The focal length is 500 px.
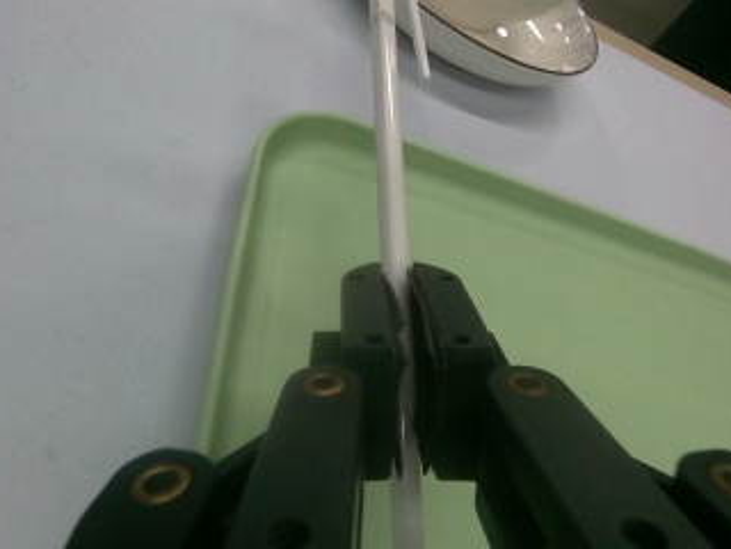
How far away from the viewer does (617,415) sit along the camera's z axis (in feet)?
0.642

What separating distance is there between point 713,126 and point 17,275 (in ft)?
1.645

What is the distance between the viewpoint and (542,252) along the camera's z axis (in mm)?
225

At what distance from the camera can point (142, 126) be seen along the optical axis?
170 mm

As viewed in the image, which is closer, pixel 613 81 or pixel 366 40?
pixel 366 40

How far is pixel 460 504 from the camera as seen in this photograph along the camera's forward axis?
0.483 feet

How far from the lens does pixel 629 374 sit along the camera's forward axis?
21.0cm

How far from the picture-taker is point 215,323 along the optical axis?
14.3 centimetres

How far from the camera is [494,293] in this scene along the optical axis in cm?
20.0

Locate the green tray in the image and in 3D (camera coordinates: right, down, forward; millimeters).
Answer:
[254,264], at (-35, -3, 157)

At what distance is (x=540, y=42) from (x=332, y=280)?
0.245 m

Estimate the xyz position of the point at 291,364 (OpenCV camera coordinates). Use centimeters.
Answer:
(-2.2, 2.7, 14.5)

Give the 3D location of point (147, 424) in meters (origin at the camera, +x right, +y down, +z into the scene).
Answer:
(-0.054, 0.037, 0.121)

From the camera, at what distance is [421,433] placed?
8.3cm

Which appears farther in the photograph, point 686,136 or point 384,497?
point 686,136

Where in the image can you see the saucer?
[503,53]

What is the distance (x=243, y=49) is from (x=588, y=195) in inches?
7.74

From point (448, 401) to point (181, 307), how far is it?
94 mm

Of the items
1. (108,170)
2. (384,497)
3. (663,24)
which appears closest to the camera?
(384,497)
